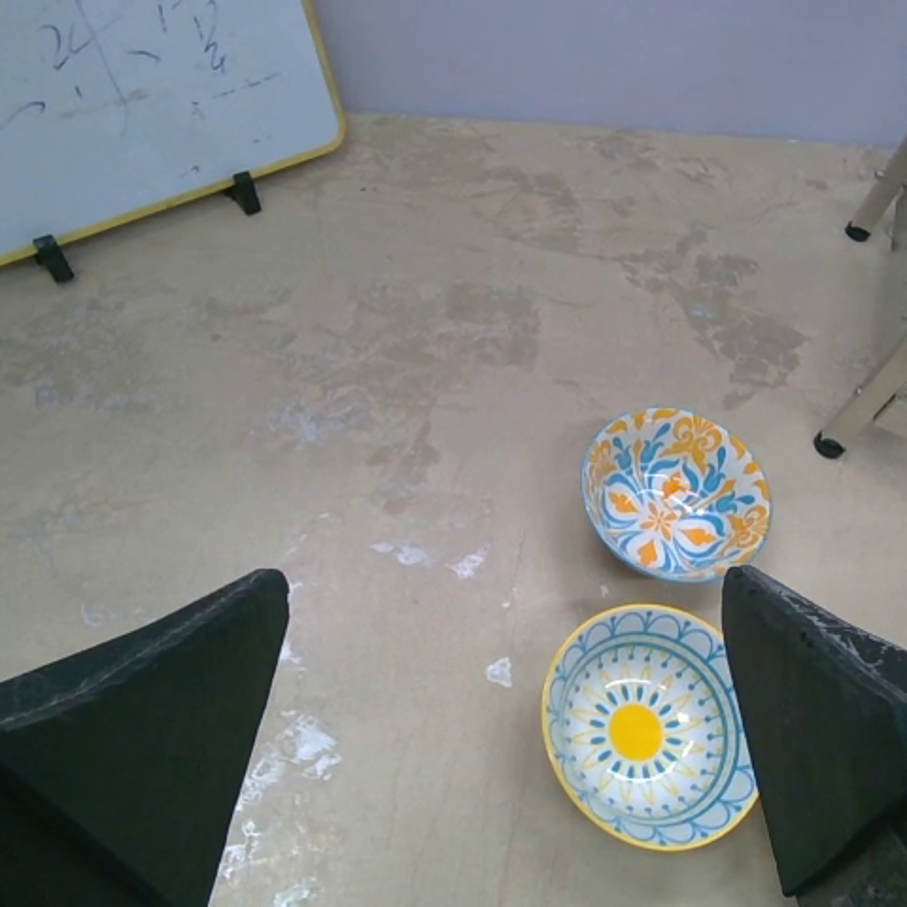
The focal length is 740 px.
the flowered bowl at (641,717) offset from fingertips along pointing direction ... 92mm
the flowered bowl at (641,717) side relative to gripper (left/right) ... right
